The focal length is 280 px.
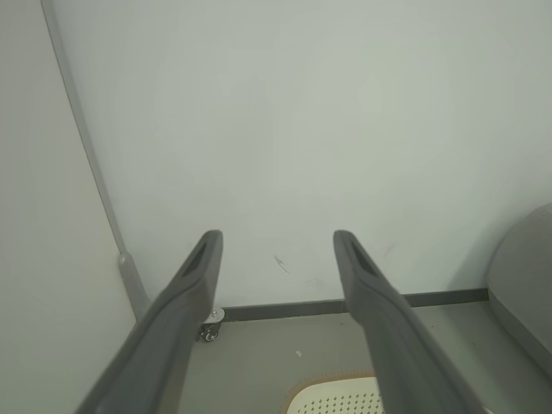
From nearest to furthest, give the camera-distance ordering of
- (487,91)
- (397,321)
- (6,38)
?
(397,321), (6,38), (487,91)

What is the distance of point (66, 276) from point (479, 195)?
31.11 inches

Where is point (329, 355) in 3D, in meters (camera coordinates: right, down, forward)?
(0.118, 0.325, 0.620)

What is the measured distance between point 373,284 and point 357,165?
19.85 inches

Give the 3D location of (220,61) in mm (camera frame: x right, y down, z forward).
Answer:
(-92, -242, 464)

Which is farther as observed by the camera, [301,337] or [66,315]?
[301,337]

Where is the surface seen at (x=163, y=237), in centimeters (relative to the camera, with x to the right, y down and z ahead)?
(-23.8, 6.4, 60.6)

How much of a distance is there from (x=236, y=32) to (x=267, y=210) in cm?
32.6

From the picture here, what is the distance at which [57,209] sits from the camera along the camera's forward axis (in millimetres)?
421

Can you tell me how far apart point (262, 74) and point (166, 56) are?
16.0 centimetres

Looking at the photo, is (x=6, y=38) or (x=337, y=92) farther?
(x=337, y=92)

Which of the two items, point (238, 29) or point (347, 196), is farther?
point (347, 196)

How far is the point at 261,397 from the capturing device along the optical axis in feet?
1.810

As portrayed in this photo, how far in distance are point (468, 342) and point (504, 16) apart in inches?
26.00

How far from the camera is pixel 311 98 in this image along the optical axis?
494 mm

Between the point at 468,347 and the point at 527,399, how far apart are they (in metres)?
0.133

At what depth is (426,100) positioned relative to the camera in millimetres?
500

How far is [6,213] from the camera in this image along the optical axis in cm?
33.7

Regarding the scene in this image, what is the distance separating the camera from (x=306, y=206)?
23.19 inches

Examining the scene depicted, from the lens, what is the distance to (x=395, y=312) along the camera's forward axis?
0.224ft

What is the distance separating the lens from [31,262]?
0.372m

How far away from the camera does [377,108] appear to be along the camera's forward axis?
505mm

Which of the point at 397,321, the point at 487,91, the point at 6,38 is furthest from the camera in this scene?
the point at 487,91
